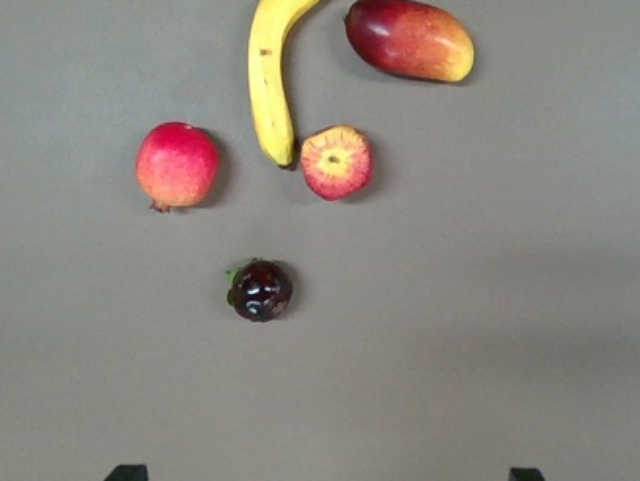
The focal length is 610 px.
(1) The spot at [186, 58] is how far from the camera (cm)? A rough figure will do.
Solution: Approx. 62 centimeters.
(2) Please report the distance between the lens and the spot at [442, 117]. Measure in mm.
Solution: Approx. 598 millimeters.
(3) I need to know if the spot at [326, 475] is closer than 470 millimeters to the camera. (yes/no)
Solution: No.
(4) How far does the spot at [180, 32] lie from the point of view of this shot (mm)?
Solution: Approx. 619 millimeters.
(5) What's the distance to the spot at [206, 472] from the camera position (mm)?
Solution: Approx. 666 millimeters.
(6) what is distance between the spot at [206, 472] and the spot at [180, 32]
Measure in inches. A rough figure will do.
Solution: Approx. 18 inches.
